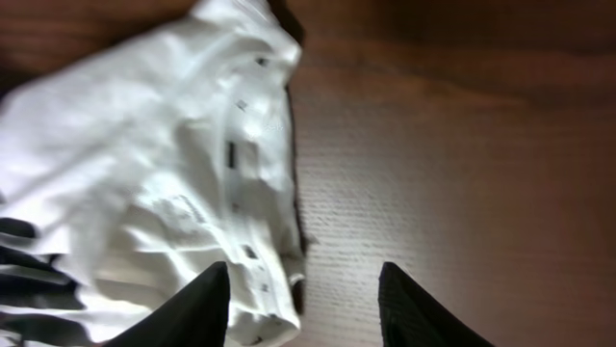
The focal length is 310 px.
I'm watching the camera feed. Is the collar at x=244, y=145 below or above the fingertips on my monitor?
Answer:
above
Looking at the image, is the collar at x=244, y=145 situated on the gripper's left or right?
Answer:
left
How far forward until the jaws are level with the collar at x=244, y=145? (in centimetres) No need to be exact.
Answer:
9
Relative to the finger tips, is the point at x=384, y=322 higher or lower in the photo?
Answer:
lower
